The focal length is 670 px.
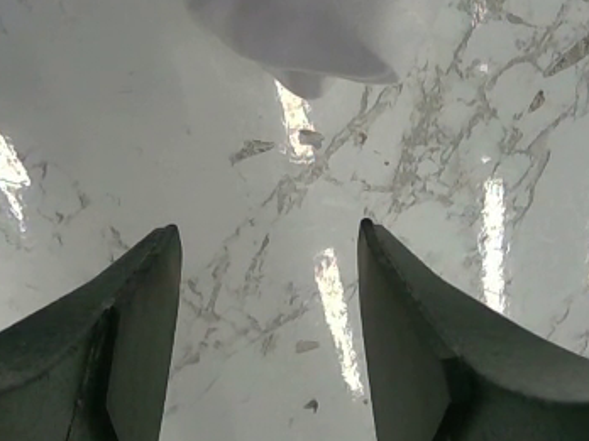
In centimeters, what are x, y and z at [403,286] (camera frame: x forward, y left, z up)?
(10.5, -1.7, -1.0)

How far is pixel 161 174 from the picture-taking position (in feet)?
0.658

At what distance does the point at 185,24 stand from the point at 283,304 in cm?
11.3

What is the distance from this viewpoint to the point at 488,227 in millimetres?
271

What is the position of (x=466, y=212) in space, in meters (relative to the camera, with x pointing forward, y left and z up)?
(0.261, -0.067, 0.004)

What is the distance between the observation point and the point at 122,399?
9.5 cm

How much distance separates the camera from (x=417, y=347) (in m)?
0.089

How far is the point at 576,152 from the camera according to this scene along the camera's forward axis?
0.269 m

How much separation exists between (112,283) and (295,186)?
0.398 feet

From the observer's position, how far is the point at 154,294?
120mm

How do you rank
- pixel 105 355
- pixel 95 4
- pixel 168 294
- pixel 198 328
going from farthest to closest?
1. pixel 198 328
2. pixel 95 4
3. pixel 168 294
4. pixel 105 355

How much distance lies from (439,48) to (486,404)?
173 millimetres

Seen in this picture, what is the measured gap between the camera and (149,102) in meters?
0.187

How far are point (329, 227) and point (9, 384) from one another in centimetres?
17.9

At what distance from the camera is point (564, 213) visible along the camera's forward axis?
11.24 inches

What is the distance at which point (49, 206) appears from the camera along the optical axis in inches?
7.55

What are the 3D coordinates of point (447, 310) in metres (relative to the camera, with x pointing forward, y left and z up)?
(0.096, -0.022, -0.012)

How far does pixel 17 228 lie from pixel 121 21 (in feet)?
0.224

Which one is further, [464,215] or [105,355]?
[464,215]

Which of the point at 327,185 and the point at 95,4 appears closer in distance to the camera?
the point at 95,4

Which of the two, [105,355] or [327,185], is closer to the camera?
[105,355]

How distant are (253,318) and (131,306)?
0.485 ft

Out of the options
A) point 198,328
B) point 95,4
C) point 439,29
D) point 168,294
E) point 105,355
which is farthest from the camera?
point 198,328
